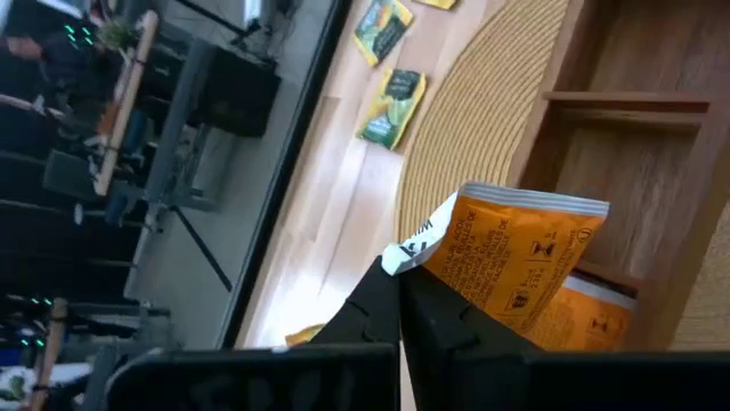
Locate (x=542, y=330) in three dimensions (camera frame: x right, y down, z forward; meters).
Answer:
(0.077, 0.054, 0.162)

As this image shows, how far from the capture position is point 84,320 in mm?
3051

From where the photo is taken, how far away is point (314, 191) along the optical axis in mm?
433

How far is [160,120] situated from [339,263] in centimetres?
287.7

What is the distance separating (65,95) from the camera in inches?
109.44

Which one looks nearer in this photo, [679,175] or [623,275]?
[623,275]

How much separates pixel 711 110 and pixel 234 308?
1.613ft

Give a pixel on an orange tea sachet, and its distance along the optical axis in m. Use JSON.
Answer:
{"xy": [513, 257], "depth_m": 0.110}

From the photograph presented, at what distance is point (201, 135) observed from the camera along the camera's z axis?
2922 millimetres

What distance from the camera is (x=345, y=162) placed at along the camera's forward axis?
0.40m

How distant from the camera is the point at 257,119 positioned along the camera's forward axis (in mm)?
2654

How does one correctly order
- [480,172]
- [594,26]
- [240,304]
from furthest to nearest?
[240,304] → [480,172] → [594,26]

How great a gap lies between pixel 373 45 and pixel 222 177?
10.004 ft

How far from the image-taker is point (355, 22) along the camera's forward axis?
0.44m

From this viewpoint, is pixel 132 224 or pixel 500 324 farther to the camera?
pixel 132 224

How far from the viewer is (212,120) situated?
2504mm

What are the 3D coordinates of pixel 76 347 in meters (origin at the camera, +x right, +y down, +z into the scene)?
(-2.295, 1.092, 2.879)

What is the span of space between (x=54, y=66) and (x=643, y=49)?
11.955ft
